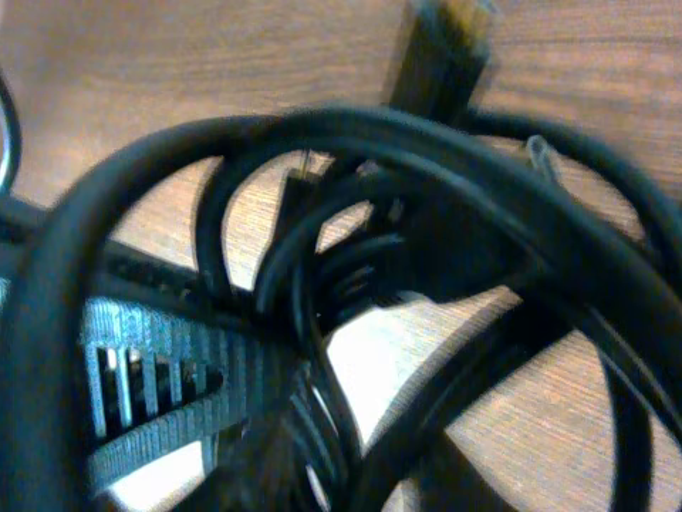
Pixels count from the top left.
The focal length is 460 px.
farther one between pixel (591, 293) and pixel (564, 41): Pixel (564, 41).
lens-to-pixel (544, 40) distance: 18 centimetres.
depth offset pixel (617, 150) relative to pixel (310, 273): 5 centimetres.
d_depth(pixel (583, 61), pixel (273, 313)): 7 centimetres.
